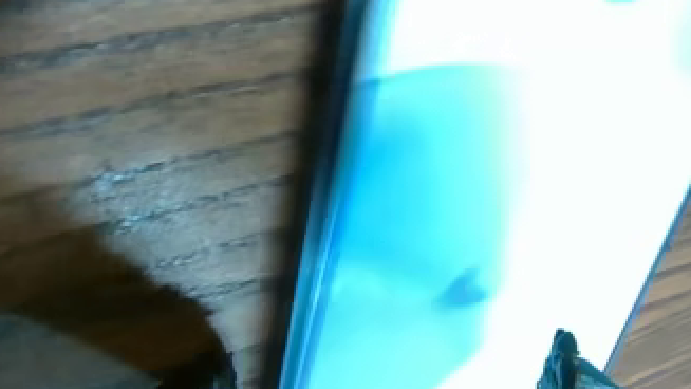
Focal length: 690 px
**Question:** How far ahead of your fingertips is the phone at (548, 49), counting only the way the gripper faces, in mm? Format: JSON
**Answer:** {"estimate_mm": 12}

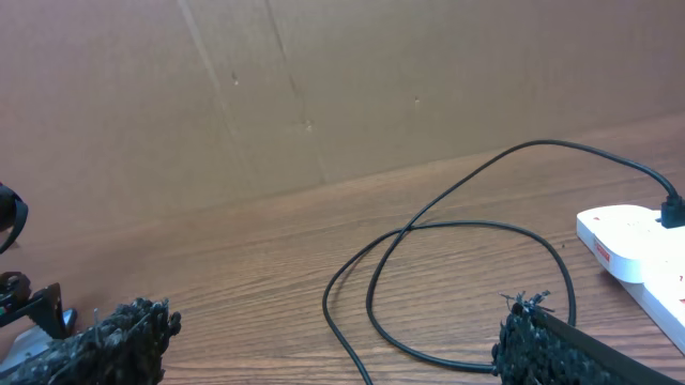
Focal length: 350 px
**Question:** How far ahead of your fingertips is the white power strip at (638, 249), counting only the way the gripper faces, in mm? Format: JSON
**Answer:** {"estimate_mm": 149}

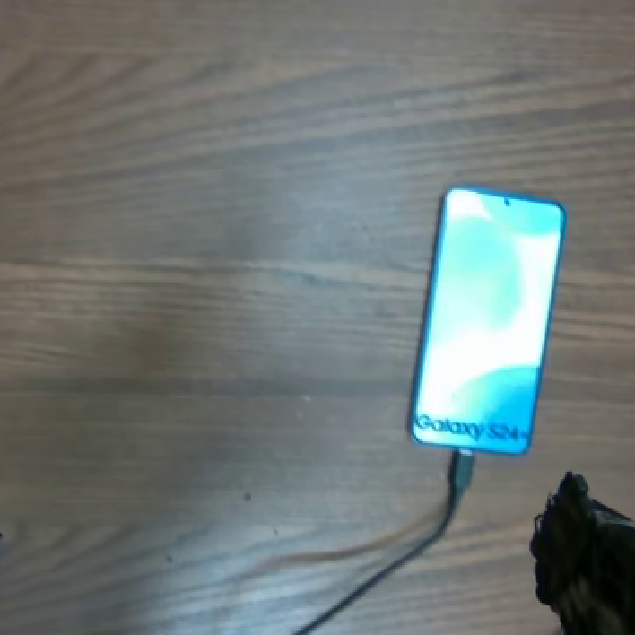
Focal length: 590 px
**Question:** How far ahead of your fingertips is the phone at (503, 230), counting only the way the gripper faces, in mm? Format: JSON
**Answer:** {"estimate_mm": 270}

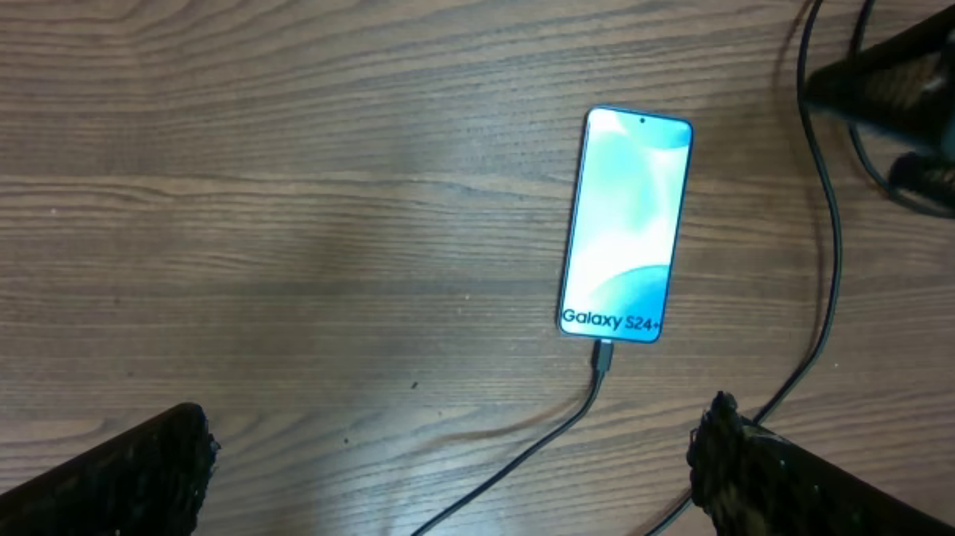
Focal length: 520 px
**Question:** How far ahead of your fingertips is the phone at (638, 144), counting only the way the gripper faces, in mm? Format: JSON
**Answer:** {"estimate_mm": 277}

